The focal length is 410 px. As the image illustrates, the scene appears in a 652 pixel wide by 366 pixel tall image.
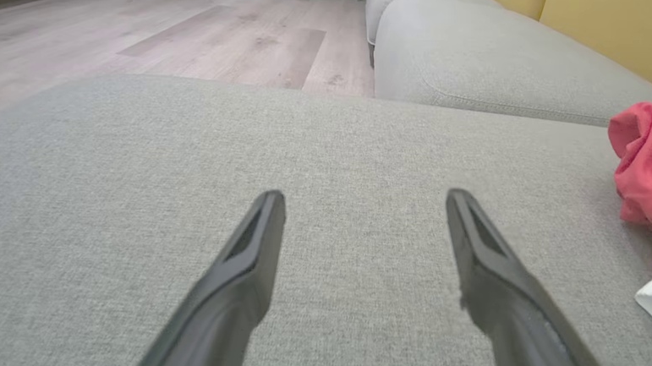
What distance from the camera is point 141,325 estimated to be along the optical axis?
19.0 cm

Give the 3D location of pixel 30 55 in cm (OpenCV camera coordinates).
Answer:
(-107.1, -46.4, 154.0)

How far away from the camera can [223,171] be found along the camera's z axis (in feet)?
0.958

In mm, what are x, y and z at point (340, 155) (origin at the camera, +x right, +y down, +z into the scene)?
(12, -22, 321)

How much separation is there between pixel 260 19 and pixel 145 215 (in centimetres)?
246.1

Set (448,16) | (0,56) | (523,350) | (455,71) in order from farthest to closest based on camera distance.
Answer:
(0,56)
(448,16)
(455,71)
(523,350)

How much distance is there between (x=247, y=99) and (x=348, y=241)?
236 millimetres

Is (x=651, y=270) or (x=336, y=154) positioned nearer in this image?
(x=651, y=270)

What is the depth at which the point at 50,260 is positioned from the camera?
0.217 m

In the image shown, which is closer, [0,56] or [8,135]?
[8,135]

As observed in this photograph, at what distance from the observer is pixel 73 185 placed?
0.885ft

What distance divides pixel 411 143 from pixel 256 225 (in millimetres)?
277

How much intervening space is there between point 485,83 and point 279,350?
59.7 centimetres

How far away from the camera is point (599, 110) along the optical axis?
0.627 meters

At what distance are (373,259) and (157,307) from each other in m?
0.109

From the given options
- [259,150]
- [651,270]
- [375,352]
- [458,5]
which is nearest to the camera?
[375,352]

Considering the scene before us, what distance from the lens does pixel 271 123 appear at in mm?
365

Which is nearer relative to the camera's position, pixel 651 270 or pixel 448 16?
pixel 651 270

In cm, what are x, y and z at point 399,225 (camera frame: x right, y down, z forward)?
(4.6, 2.6, 25.3)

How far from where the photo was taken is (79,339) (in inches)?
7.22

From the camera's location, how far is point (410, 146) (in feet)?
1.128

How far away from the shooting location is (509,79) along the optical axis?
26.41 inches

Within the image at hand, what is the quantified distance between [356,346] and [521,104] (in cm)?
56.6
